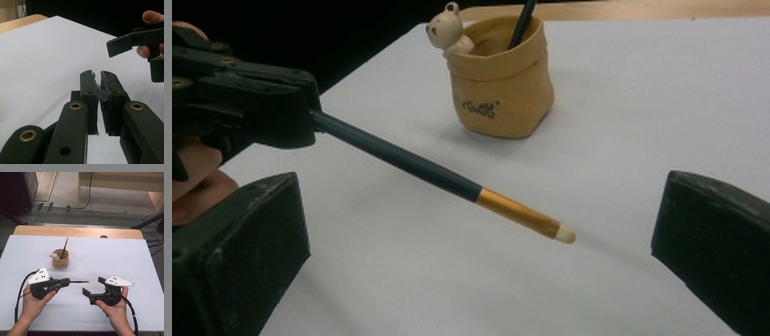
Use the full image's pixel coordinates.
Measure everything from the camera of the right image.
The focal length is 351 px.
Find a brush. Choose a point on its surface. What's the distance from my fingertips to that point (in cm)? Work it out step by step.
Where the fingertips would meet: at (482, 213), depth ≈ 11.2 cm
Brush: at (435, 172), depth ≈ 13.6 cm
Ahead = object depth - fingertip depth = 13.6 - 11.2 = 2.4 cm
Right of the fingertips ≈ -1.6 cm
Down from the fingertips ≈ -1.4 cm
Straight-line distance = √(ahead² + right² + down²) = √(2.4² + (-1.6)² + (-1.4)²) = 3.2 cm
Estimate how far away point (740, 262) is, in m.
0.062
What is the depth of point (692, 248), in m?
0.071
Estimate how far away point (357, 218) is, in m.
0.290
